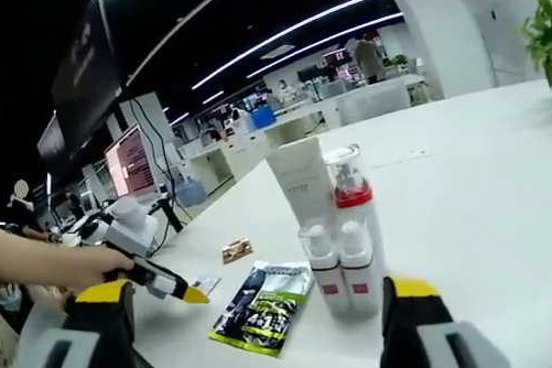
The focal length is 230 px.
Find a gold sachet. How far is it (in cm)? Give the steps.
Location: (237, 250)
Edge pixels: (222, 257), (250, 243)
Span in pixels = √((250 − 222)² + (257 − 243)²) = 31 px
True span ≈ 6.5 cm
Depth = focal length × true span / span in pixels = 230 × 6.5 / 31 = 48.2 cm
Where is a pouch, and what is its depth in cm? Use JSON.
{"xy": [263, 323], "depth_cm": 24.6}
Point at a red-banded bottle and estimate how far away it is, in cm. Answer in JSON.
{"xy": [353, 203], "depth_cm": 19.8}
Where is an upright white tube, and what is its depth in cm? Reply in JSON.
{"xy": [300, 181], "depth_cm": 23.1}
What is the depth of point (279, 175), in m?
0.239
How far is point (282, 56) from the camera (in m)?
4.904
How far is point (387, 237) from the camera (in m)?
0.292
